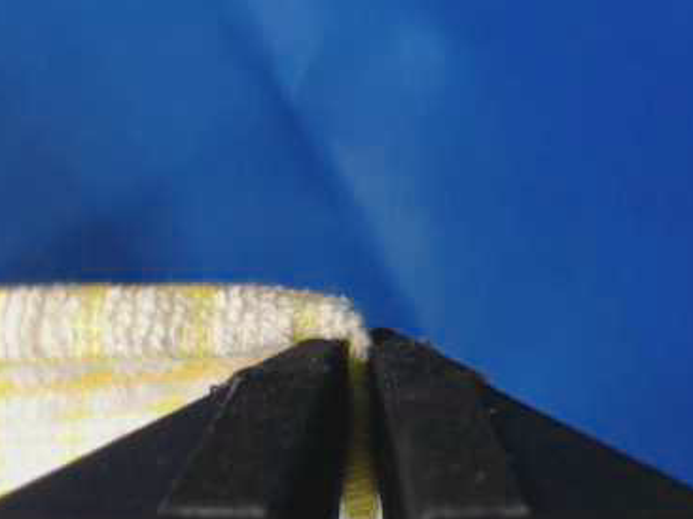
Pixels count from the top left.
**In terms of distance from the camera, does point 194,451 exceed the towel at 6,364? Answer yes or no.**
No.

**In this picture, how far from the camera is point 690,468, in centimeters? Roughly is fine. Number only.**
29

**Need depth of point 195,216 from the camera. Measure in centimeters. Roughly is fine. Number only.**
31

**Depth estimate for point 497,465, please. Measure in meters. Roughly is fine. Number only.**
0.10

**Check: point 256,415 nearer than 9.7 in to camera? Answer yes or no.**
Yes.

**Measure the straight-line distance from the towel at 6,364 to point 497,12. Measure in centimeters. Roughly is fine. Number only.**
19

